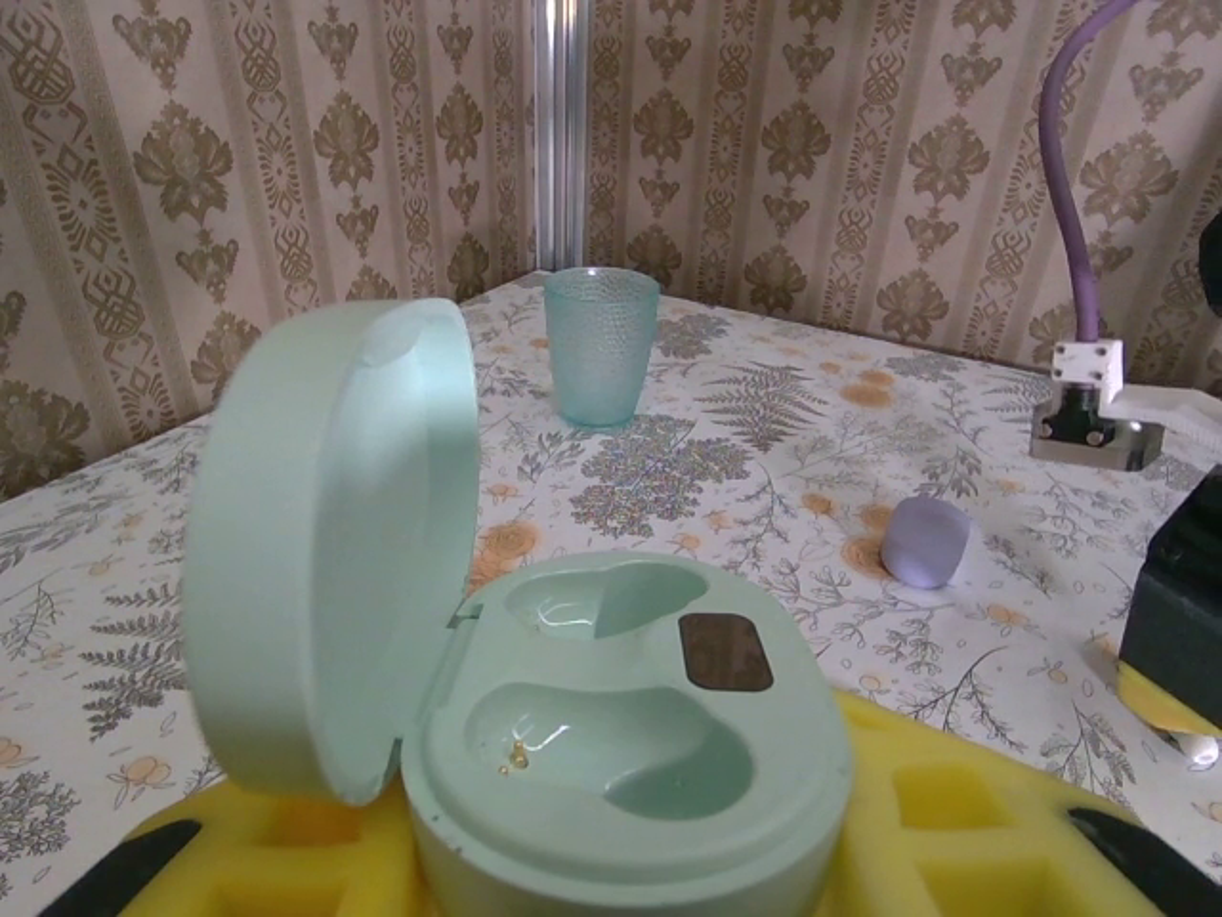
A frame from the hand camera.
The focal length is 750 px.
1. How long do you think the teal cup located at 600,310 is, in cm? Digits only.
11
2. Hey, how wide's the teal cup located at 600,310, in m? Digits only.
0.07
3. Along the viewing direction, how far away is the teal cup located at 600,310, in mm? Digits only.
463
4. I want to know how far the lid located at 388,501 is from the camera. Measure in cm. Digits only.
8
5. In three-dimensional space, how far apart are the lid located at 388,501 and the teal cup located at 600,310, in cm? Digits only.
39
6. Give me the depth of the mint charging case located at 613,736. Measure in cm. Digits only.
7
